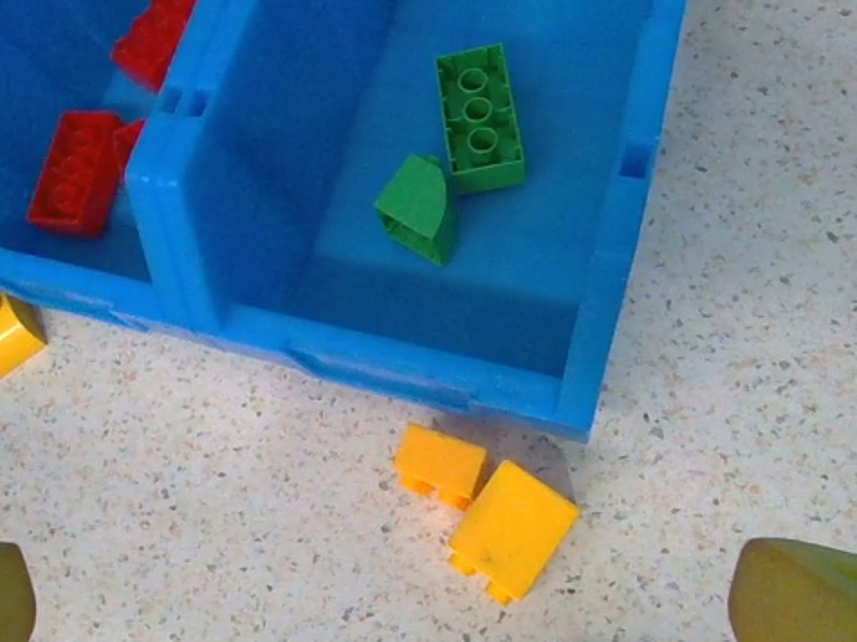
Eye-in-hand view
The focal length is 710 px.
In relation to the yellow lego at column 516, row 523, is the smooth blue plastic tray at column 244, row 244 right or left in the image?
left
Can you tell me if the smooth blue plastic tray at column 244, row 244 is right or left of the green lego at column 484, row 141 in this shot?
left
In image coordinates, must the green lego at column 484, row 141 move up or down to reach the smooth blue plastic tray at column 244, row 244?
down
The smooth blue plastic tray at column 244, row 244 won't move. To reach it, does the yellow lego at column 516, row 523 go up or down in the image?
up
